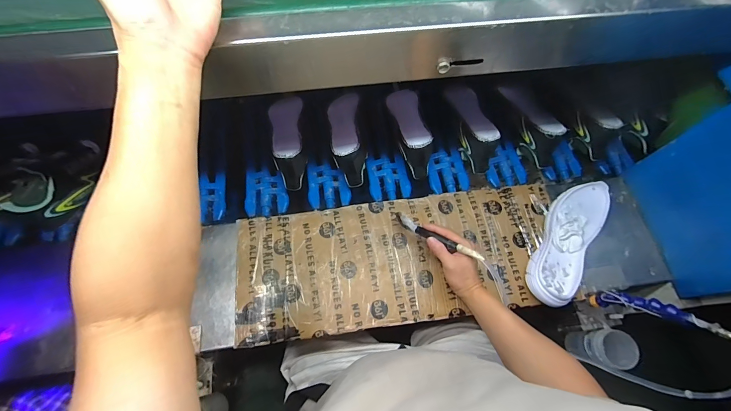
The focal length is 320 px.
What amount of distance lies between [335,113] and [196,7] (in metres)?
0.469

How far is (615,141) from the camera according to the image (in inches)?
35.43

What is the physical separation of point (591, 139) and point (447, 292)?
0.537 meters

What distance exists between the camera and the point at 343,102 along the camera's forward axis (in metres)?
0.777

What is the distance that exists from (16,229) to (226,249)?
45.7 cm

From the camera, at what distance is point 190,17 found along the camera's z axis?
288 millimetres

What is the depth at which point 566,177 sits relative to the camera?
2.624 ft

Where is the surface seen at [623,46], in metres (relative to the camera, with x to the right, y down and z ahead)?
(0.427, -0.263, 0.529)

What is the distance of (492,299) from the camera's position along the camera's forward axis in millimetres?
539

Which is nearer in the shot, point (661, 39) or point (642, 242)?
point (661, 39)

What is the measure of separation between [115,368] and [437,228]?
0.480m

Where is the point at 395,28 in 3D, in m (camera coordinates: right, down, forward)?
(0.033, -0.195, 0.352)

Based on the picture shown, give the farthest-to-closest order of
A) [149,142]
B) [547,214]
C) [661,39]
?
[547,214] > [661,39] > [149,142]

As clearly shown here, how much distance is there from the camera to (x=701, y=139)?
0.647m

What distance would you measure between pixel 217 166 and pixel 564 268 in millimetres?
780

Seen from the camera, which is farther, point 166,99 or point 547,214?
point 547,214

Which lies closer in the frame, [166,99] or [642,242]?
[166,99]

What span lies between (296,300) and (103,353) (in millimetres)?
368

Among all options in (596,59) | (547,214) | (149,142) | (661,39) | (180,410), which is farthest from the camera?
(547,214)

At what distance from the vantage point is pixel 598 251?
672 millimetres

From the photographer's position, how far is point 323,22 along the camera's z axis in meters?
0.350

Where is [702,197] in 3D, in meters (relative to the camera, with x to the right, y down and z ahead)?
(0.737, -0.017, 0.699)

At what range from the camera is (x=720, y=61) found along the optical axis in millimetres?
549
